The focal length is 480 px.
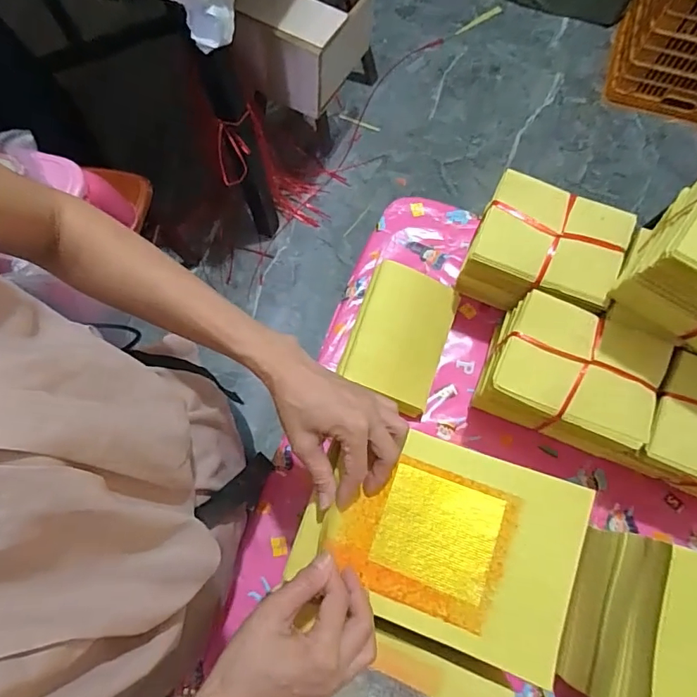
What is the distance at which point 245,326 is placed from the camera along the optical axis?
39.6 centimetres

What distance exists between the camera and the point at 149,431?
30.3 centimetres

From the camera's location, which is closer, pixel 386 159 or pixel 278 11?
pixel 278 11

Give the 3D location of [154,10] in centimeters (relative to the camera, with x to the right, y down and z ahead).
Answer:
(-52.9, -92.1, 130.4)

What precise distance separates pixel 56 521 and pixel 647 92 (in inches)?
74.58

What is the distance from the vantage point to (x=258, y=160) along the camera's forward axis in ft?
4.05

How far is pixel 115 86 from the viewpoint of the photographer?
54.55 inches

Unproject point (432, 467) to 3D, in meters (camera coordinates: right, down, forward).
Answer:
(0.078, 0.111, 0.443)

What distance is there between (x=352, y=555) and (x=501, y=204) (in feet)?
1.34

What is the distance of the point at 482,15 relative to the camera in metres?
1.68

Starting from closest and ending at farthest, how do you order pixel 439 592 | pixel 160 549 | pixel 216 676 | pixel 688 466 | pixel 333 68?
pixel 160 549
pixel 216 676
pixel 439 592
pixel 688 466
pixel 333 68

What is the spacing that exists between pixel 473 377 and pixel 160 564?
0.46 meters

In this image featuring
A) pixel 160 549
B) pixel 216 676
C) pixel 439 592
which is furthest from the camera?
pixel 439 592

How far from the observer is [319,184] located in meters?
1.57

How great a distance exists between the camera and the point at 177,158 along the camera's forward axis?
1.46 m

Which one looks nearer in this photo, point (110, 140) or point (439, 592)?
point (439, 592)

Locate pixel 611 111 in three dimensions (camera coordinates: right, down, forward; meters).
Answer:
(0.864, -0.778, 1.569)

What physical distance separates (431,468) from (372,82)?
160.4 centimetres

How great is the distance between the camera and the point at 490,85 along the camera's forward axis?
162.4 cm

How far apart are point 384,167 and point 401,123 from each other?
166 mm

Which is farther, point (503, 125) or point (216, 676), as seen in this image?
point (503, 125)

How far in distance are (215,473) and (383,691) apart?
0.25m

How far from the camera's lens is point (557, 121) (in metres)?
1.59
